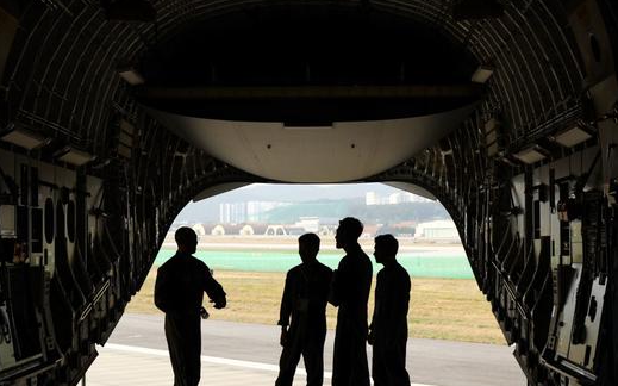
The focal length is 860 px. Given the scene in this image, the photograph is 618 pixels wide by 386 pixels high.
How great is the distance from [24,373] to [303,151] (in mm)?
6650

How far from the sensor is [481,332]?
3981 centimetres

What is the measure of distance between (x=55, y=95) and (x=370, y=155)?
5.97m

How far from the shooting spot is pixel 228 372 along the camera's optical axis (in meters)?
25.9

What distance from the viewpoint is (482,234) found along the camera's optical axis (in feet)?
51.0

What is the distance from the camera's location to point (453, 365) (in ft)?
93.3

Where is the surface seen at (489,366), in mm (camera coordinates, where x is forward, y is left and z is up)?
(28258, -5991, -5733)

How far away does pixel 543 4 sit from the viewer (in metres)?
9.89

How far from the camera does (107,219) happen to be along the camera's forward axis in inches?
564

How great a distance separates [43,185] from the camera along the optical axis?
11.1 meters

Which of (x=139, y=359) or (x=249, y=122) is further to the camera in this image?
(x=139, y=359)

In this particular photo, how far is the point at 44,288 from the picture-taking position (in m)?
10.8

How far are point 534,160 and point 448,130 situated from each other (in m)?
3.05

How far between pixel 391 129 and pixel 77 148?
4.89 metres

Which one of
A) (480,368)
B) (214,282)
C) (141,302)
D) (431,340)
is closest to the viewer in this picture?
(214,282)

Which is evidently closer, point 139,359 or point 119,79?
point 119,79

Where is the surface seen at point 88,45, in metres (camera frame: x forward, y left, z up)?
(11.59, 2.94, 1.96)

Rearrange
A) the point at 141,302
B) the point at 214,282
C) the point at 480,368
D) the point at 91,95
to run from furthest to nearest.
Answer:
the point at 141,302, the point at 480,368, the point at 91,95, the point at 214,282

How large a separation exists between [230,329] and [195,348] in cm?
3255

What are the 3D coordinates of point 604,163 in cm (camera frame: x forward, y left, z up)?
(850, -290, 29)

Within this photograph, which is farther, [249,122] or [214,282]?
[249,122]

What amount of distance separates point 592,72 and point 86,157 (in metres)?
7.01

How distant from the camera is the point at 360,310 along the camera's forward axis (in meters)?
8.15
